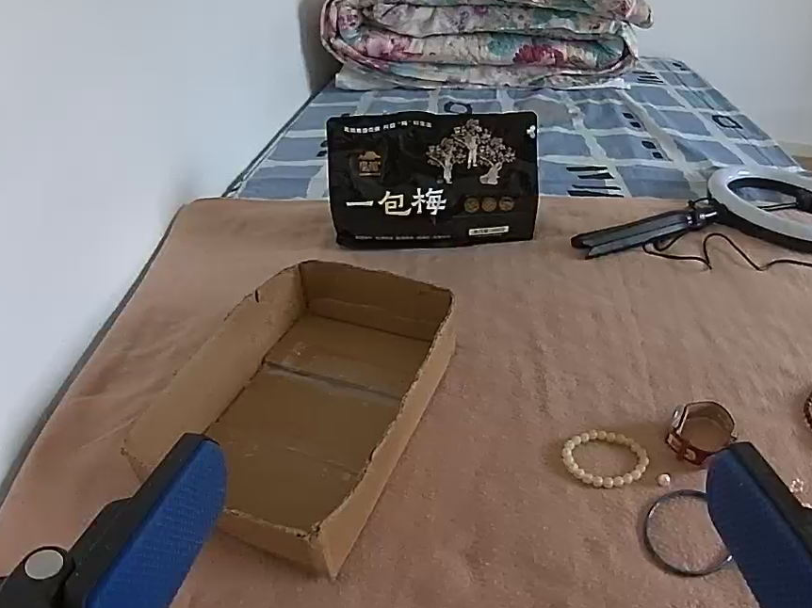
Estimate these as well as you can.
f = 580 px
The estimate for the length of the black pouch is 232 mm.
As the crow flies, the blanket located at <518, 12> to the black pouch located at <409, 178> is 742 mm.
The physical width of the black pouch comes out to 148 mm.
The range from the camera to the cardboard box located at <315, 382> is 474 mm.
